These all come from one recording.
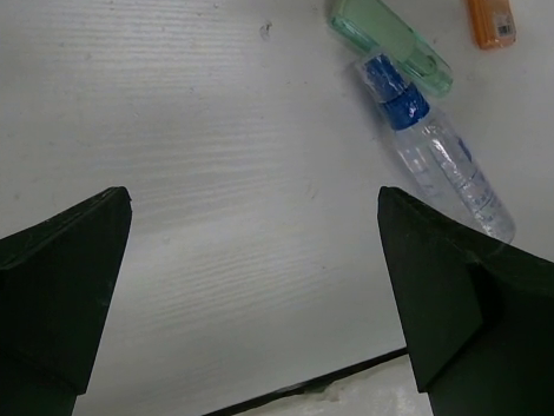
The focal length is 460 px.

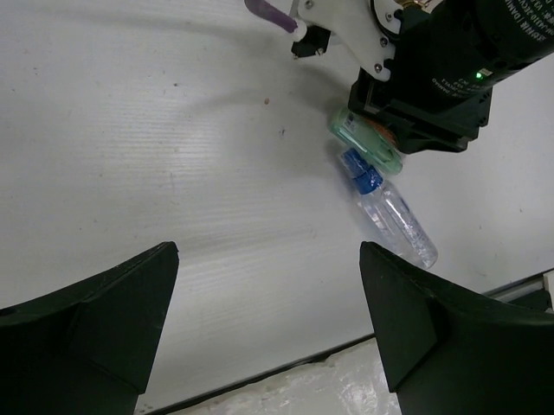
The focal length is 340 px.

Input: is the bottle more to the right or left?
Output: Right.
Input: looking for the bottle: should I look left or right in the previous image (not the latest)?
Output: Right.
